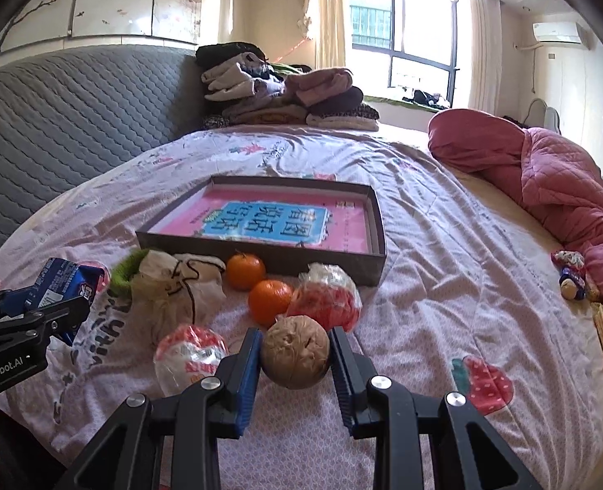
- camera to the spot at pixel [421, 93] distance pls
- Approximately 247.3 centimeters.
- which is nearer, the spot at pixel [148, 135] or the spot at pixel [188, 196]
- The spot at pixel [188, 196].
- Does the spot at pixel [234, 167] appear closer to the camera than the spot at pixel [103, 159] in this picture? True or false?
- True.
